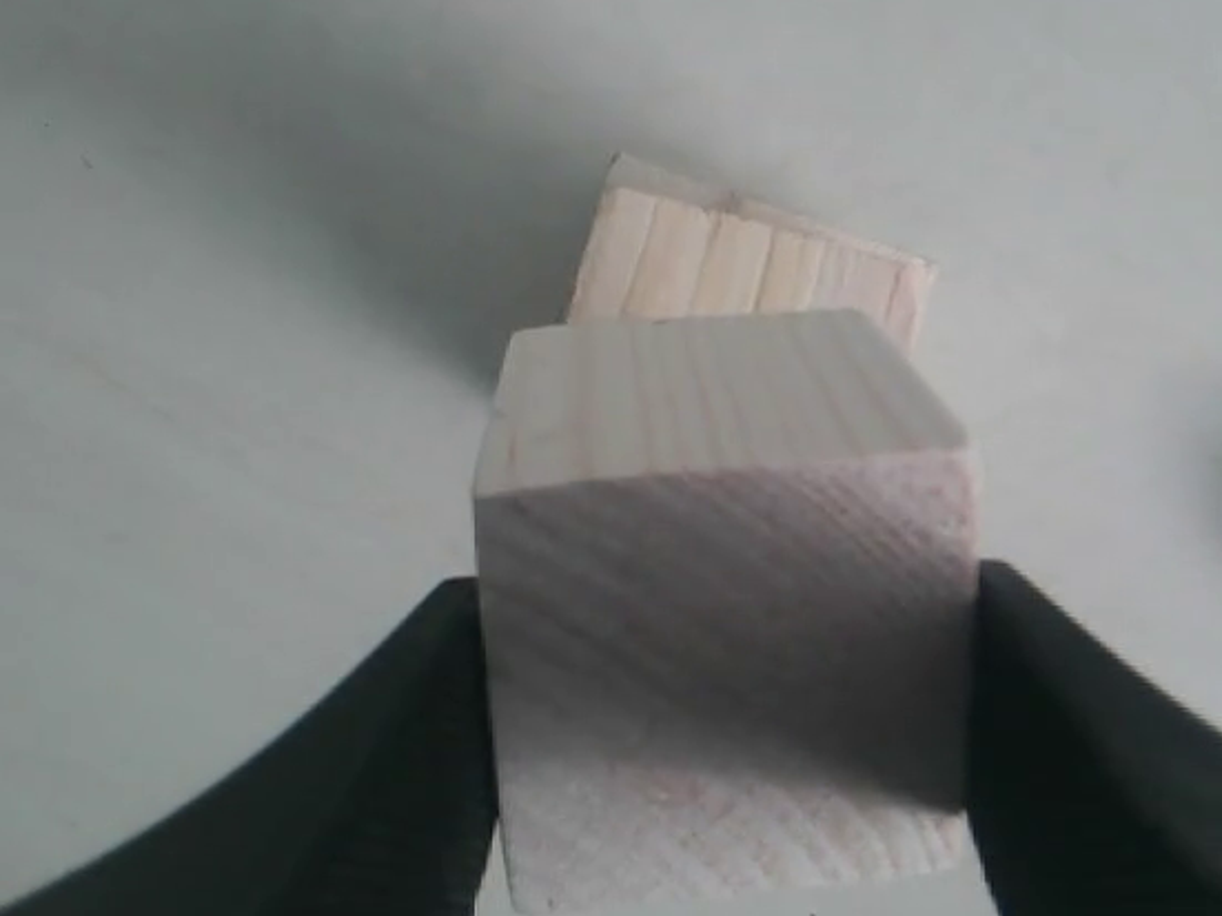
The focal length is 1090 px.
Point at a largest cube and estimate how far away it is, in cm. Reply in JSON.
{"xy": [726, 504], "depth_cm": 10.4}
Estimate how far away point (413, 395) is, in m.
0.335
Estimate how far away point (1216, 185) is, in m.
0.324
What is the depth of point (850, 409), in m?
0.118
